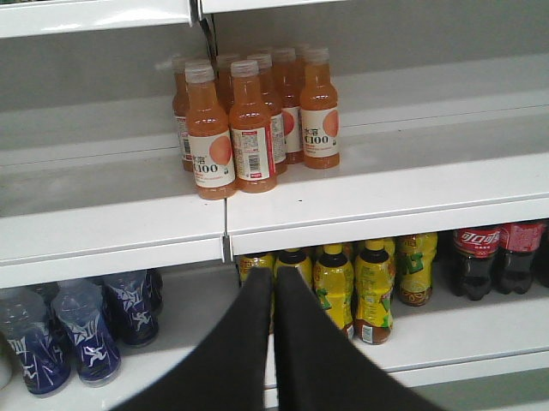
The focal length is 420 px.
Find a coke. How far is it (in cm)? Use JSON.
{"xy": [475, 243], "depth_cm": 77.1}
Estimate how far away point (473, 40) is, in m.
0.823
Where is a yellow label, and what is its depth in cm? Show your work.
Pixel: (372, 276)
Endpoints: (357, 291), (390, 291)
Apparent span = 390 − 357 = 33 px
Real span ≈ 5.4 cm
Depth = focal length × real span ÷ apparent span = 420 × 5.4 ÷ 33 = 68.7 cm
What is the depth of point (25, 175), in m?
0.811
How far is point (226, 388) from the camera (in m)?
0.063
